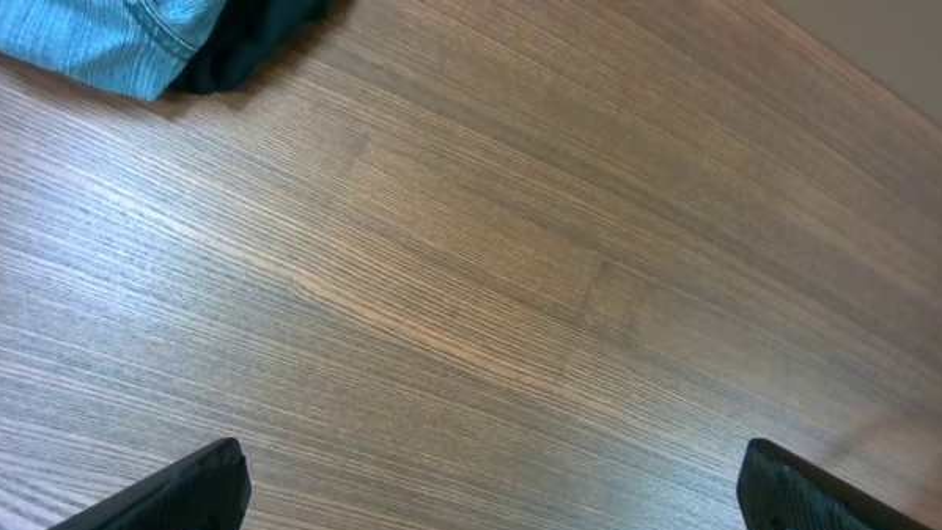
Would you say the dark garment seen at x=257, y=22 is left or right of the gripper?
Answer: Pretty sure it's left.
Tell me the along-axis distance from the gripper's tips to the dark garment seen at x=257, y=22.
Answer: 225 mm or so.
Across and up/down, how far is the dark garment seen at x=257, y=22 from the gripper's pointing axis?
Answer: Move 125 mm to the left and 78 mm up.
